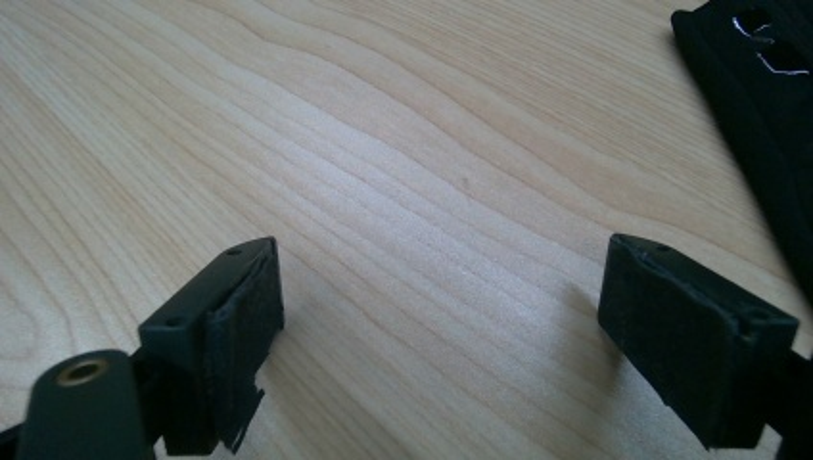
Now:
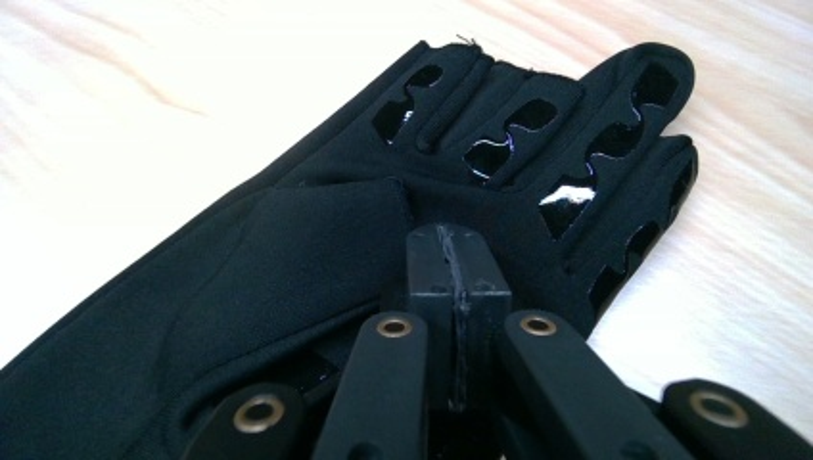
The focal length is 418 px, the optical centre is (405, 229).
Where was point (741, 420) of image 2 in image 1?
on the gripper
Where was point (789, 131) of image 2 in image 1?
out of view
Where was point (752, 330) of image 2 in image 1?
out of view
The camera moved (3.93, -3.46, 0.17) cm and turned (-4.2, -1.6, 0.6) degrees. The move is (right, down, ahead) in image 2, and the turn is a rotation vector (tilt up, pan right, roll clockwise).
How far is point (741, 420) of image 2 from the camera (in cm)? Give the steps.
Same point in image 1: it moves with the camera, so can't triangulate
Estimated depth ≈ 5.0 cm
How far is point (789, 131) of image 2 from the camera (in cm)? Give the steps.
Same point in image 1: out of view, so can't triangulate
Estimated depth ≈ 13.6 cm
